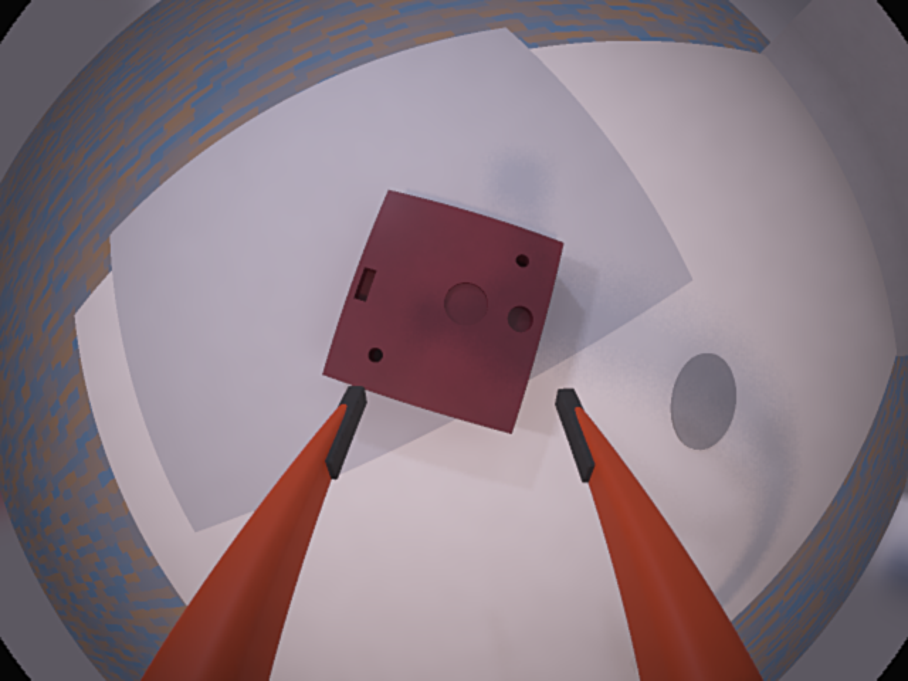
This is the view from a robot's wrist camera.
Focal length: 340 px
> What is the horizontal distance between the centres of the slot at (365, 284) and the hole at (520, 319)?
112 millimetres
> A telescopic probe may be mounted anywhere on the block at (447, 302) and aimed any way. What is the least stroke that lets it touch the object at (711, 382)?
164 millimetres
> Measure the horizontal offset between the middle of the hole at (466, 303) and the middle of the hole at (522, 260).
52 millimetres
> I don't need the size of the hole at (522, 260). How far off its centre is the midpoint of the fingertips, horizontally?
101 millimetres
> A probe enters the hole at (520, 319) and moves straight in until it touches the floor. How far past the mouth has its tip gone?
9 millimetres
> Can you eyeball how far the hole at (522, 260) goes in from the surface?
18 millimetres
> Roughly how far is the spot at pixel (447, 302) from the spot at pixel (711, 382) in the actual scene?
288 millimetres
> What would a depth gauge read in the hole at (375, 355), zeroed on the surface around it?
21 millimetres
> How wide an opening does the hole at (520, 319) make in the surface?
19 millimetres
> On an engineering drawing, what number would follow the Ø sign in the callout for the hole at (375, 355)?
11 millimetres
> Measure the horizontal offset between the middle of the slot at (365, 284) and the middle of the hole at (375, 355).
51 millimetres
